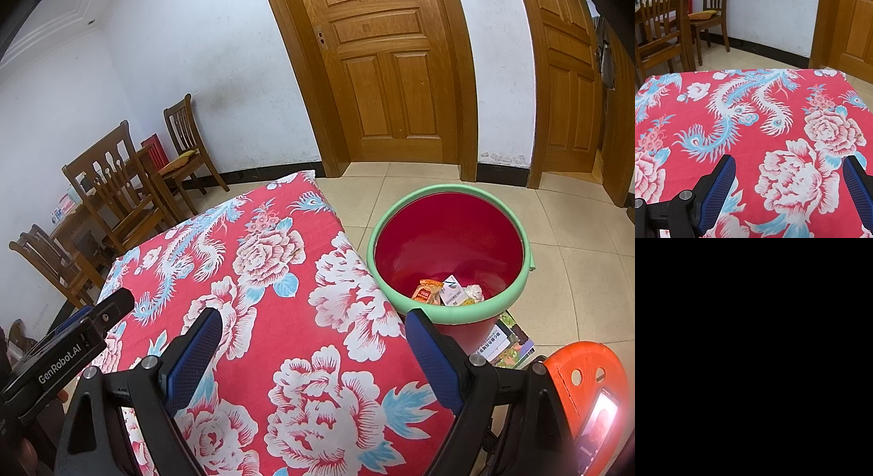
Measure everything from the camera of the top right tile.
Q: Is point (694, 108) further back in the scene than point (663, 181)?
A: yes
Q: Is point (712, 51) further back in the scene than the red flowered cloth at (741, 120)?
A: yes
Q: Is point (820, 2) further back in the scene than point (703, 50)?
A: no
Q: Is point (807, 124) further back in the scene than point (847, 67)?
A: no
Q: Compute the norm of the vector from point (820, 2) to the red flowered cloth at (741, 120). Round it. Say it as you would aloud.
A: one hundred thirty centimetres
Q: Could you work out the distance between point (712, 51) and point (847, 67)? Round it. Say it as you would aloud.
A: one hundred forty-five centimetres
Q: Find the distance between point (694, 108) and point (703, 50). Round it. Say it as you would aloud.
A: one hundred eighty-eight centimetres
